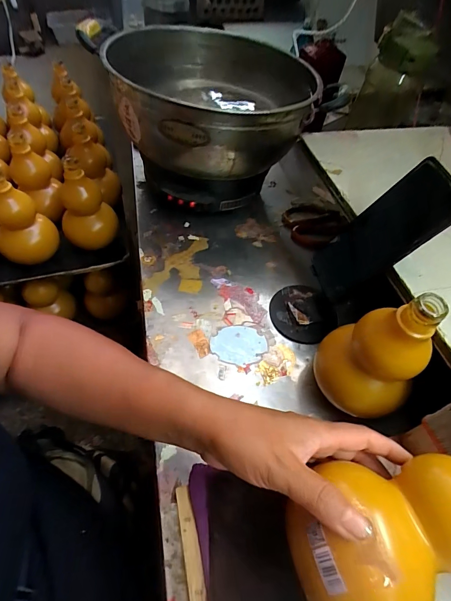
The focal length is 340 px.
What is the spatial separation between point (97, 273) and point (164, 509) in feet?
1.628

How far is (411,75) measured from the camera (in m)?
0.572

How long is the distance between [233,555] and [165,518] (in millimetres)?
78

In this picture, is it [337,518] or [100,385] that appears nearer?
[337,518]

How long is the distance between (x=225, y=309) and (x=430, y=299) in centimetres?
24.6

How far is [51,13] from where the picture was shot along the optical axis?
1749mm

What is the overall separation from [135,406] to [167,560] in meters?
0.145

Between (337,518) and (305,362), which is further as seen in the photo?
(305,362)

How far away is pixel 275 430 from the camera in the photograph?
0.769 ft

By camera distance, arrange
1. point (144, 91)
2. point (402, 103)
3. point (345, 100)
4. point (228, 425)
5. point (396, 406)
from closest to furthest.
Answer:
point (228, 425) → point (396, 406) → point (144, 91) → point (345, 100) → point (402, 103)

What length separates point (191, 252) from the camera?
0.523 m

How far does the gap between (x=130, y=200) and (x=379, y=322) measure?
48.94 inches

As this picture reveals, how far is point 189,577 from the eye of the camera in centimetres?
26.2

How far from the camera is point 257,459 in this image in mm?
220

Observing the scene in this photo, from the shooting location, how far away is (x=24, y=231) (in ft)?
1.964

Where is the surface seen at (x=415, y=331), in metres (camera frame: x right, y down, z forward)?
(0.159, 0.026, 0.289)

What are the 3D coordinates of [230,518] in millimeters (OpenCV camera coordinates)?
(5, 180, 284)

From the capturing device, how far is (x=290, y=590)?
0.249 m

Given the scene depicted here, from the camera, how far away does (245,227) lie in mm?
573

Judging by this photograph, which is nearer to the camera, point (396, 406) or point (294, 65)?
point (396, 406)

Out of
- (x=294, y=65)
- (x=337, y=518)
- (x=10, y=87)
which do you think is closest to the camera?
(x=337, y=518)

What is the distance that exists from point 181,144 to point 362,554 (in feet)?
1.489

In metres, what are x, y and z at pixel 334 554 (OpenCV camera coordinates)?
(0.063, 0.148, 0.201)
